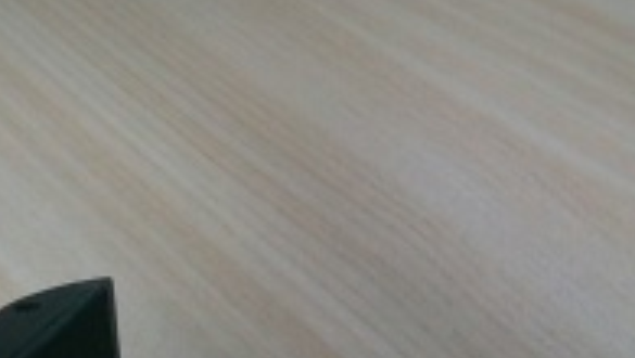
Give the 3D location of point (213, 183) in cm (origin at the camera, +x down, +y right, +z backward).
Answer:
(0.1, -1.9, -13.2)

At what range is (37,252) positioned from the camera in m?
0.127

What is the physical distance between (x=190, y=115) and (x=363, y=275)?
0.048 meters

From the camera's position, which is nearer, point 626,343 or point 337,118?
point 626,343

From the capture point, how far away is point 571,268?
115mm

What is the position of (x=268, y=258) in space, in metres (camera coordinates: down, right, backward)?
(0.014, -0.008, -0.122)

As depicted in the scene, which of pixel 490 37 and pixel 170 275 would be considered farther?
pixel 490 37

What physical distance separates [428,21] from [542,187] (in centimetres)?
4.5

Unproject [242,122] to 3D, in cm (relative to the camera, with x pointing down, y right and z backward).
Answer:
(-1.1, -1.4, -13.9)

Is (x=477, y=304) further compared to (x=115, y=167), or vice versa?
(x=115, y=167)

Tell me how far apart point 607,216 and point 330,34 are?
6.7 cm

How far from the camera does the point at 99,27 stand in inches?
6.14

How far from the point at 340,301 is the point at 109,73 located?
69mm

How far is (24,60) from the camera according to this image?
0.500 ft

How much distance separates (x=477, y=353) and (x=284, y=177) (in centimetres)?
4.7

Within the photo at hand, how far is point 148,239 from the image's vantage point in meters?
0.127

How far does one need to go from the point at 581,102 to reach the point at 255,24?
0.068m

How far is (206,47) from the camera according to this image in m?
0.150

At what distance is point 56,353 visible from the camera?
0.072 m

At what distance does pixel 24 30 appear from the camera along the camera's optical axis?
157 mm

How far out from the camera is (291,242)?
0.123 m
